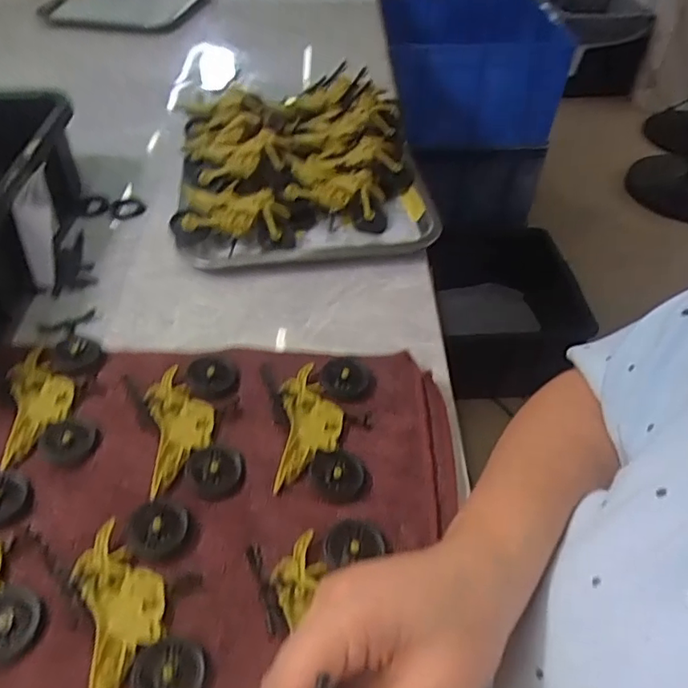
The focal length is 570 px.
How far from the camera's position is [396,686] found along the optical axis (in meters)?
0.206

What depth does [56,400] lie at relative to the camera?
425mm

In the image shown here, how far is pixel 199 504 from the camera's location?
0.369 meters

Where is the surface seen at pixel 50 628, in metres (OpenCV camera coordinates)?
(-0.161, 0.156, 0.314)

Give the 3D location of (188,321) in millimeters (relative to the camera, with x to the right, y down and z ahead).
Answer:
(-138, -20, 510)

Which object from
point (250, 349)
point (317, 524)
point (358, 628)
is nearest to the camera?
point (358, 628)

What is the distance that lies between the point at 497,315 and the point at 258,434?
54.95 inches

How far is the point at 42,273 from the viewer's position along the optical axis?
520 millimetres

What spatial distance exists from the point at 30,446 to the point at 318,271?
0.282 metres

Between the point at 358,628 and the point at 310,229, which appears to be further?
the point at 310,229

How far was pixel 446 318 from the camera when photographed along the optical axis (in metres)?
1.676

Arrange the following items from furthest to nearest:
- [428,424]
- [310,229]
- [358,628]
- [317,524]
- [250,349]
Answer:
[310,229] > [250,349] > [428,424] > [317,524] > [358,628]

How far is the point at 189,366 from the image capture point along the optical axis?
1.456 ft

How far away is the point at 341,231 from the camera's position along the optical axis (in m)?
0.593

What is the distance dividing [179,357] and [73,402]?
84 millimetres

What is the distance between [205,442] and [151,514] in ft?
0.205

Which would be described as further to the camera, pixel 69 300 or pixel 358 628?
pixel 69 300

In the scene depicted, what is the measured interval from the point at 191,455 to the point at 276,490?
0.218 feet

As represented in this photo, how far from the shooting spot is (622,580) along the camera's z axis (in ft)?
0.730

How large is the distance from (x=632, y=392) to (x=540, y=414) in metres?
0.067

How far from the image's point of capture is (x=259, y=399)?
43.3 cm

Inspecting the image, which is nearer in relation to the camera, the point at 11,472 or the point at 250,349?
the point at 11,472

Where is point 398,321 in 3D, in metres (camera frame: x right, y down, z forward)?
(0.049, -0.020, 0.509)
